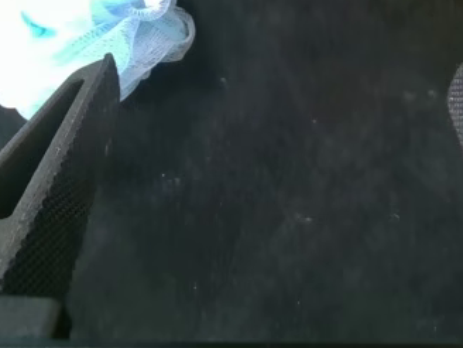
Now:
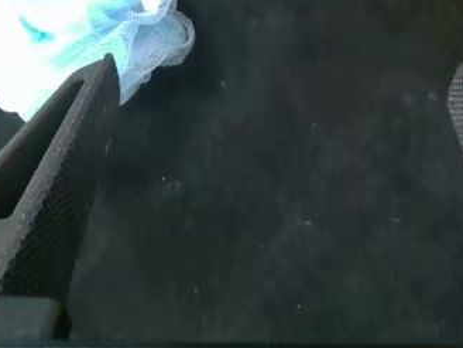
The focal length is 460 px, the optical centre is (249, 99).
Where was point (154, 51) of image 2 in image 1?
[155, 48]
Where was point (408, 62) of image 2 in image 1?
[408, 60]
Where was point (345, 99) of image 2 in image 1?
[345, 96]
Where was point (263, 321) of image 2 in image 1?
[262, 318]
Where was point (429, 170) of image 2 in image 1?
[429, 167]
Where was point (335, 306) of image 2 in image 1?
[334, 302]
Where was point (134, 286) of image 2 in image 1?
[133, 283]
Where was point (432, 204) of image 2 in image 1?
[432, 201]
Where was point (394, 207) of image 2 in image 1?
[394, 203]
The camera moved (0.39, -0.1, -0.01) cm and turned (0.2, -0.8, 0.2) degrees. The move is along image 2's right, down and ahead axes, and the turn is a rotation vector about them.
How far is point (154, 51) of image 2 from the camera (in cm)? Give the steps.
In image 1: (155, 48)
Lens distortion: small
Corrected for the turn = (155, 48) rotated by (-0.2, 0.8, -0.2) degrees = (162, 50)
Shift in x = 162 - 154 = 8 px, too small to triangulate
Depth ≈ 25.0 cm
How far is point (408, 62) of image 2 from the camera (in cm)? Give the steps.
In image 1: (408, 60)
Lens distortion: small
Corrected for the turn = (408, 60) rotated by (-0.2, 0.8, -0.2) degrees = (415, 61)
Shift in x = 415 - 408 = 7 px, too small to triangulate
Depth ≈ 25.4 cm
